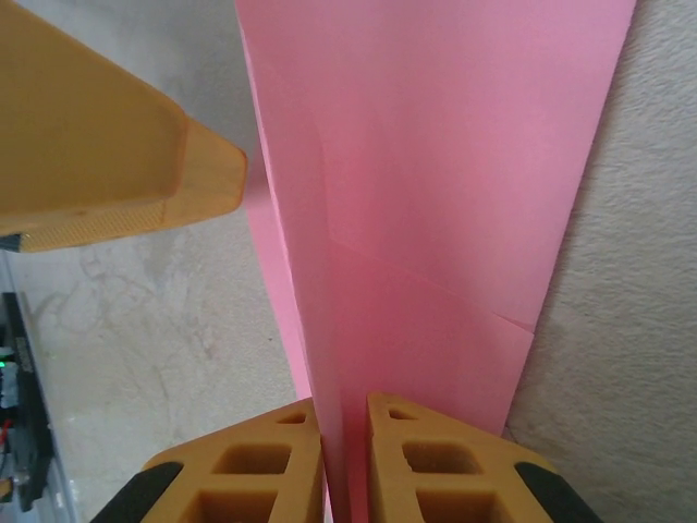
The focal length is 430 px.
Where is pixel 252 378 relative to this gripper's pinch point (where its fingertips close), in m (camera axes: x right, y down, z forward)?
(-0.031, 0.004, 0.043)

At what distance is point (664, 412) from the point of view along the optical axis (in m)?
0.06

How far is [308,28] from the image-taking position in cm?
11.9

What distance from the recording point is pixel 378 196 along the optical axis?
0.10m

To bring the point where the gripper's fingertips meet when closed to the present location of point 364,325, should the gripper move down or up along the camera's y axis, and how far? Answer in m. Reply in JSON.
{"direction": "up", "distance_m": 0.018}

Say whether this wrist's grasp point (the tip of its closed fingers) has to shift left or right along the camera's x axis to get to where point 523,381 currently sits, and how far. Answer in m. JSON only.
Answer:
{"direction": "right", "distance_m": 0.032}

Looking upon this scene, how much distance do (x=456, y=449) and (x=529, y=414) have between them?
0.02m

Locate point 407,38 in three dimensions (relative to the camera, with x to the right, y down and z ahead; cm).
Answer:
(1.4, -5.0, 9.6)

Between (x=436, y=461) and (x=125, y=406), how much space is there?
0.620 ft

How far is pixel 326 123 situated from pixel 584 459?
0.09 meters

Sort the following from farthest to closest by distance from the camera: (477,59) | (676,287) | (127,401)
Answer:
(127,401) > (477,59) > (676,287)

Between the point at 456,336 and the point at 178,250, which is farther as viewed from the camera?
the point at 178,250

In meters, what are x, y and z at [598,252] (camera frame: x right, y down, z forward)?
(0.041, -0.001, 0.070)

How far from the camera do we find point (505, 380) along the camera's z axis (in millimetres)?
80

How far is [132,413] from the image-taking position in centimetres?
20.4

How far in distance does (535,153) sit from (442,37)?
3.3 cm

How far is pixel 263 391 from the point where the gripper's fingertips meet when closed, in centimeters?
4.7

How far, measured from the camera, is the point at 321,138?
116 mm

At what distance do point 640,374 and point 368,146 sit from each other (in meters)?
0.07

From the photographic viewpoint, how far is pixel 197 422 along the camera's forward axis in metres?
0.16

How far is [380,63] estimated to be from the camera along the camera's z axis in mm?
102

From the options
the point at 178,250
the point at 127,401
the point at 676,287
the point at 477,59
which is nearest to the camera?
the point at 676,287

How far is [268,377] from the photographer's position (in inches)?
5.14

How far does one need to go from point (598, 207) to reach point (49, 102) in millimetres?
82

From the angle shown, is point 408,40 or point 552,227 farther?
point 408,40

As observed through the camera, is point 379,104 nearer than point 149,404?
Yes

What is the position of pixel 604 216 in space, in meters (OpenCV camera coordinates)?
(0.042, -0.007, 0.069)
